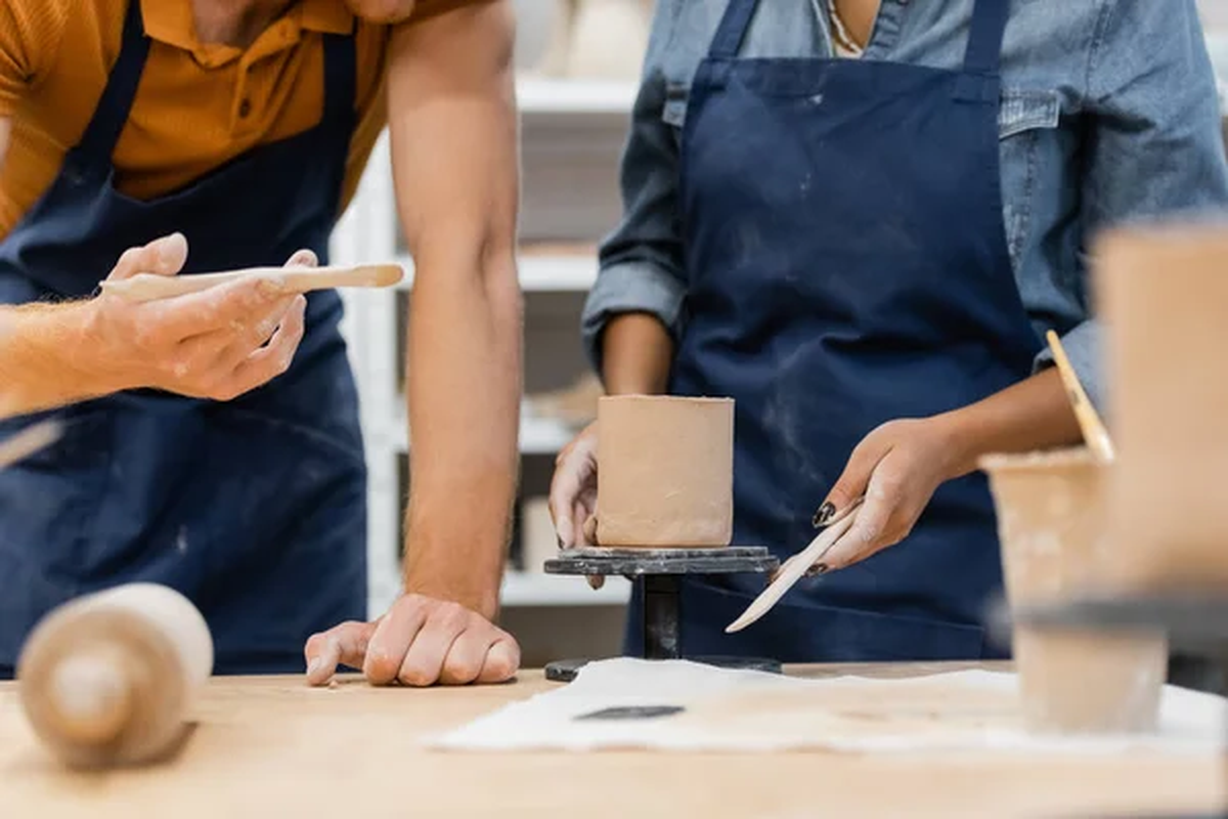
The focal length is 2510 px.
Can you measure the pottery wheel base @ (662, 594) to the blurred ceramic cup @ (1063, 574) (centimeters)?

About 41.5 centimeters apart.

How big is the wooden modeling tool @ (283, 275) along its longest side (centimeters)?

It's 18.6 centimeters long.

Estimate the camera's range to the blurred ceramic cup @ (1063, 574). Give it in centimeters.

The camera is 134.3 centimeters from the blurred ceramic cup @ (1063, 574).

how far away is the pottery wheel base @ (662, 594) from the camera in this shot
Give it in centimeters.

The pottery wheel base @ (662, 594) sits about 170.0 centimeters away.

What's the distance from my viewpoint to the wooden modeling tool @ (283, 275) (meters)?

Roughly 1.571 meters.

